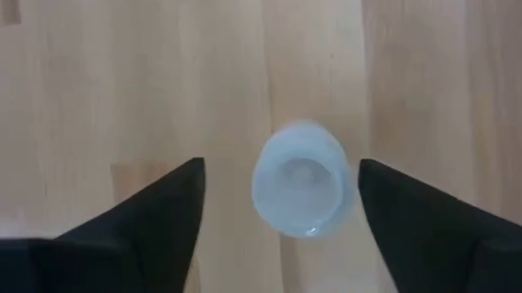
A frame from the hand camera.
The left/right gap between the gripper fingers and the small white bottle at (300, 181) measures 0.1 inches to the right.
